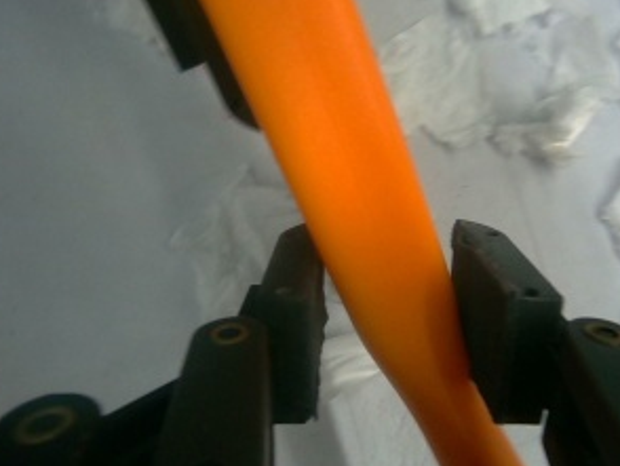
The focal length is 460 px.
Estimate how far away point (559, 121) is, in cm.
19.7
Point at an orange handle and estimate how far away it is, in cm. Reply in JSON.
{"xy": [287, 26], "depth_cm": 6.8}
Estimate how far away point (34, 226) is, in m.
0.152
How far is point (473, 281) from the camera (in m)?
0.084
